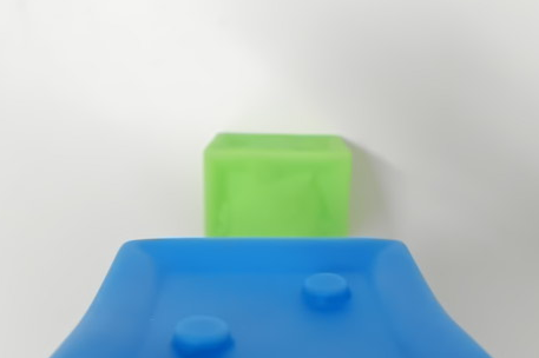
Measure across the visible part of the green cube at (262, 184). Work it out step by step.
True size ≈ 5.2 cm
Endpoints: (205, 184), (349, 184)
Size in pixels = 349 - 205 = 144 px
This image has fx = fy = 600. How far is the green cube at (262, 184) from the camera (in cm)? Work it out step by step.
Distance = focal length · true size / size in pixels = 600 · 5.2 / 144 = 21.7 cm
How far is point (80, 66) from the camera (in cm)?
25.5
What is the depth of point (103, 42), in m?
0.252
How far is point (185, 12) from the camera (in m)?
0.249
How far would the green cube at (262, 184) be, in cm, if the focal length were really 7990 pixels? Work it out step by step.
Distance = focal length · true size / size in pixels = 7990 · 5.2 / 144 = 288.5 cm
